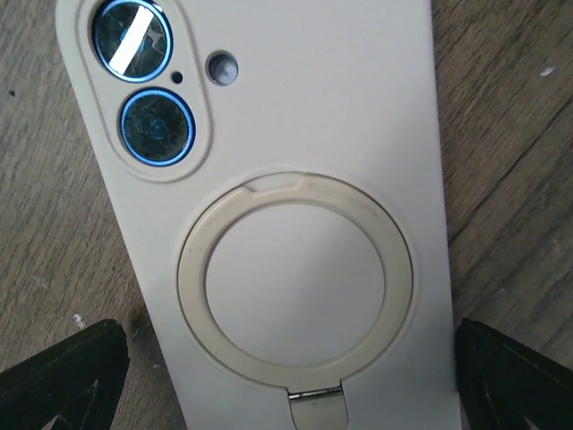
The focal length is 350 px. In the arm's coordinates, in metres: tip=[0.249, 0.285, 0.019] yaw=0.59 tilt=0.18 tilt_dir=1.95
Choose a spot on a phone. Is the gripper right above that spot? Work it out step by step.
Phone: at (263, 132)
Where the gripper would land: (290, 341)
Error right in the image: about -0.006 m
Error up in the image: about 0.056 m
Image right, in the arm's axes = (cos(yaw), sin(yaw)) = (cos(0.59), sin(0.59)) = (0.831, 0.556)
Image up, in the arm's axes = (-sin(yaw), cos(yaw)) = (-0.556, 0.831)
Move = error right * image right + error up * image up = -0.006 * (0.831, 0.556) + 0.056 * (-0.556, 0.831) = (-0.036, 0.043) m
Goal = tip + move = (0.249, 0.285) + (-0.036, 0.043) = (0.213, 0.328) m
Distance to move = sqrt((-0.036)^2 + 0.043^2) = 0.056 m
Lined up (within 0.02 m)? 0.056 >= 0.02, so no
